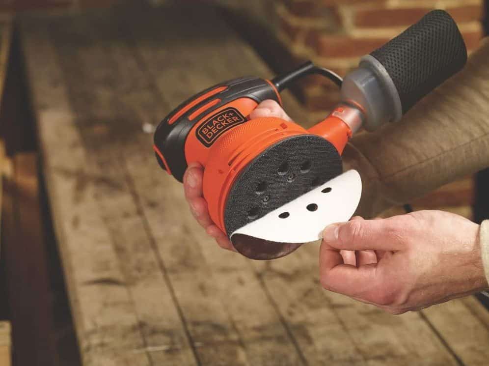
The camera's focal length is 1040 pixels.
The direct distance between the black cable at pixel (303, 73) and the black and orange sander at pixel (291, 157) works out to 17 cm.
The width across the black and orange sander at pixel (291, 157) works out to 15 cm.
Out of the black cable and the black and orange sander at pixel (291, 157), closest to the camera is the black and orange sander.
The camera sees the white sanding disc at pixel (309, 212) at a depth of 90 cm.
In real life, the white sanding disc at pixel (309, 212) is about 12 cm long.
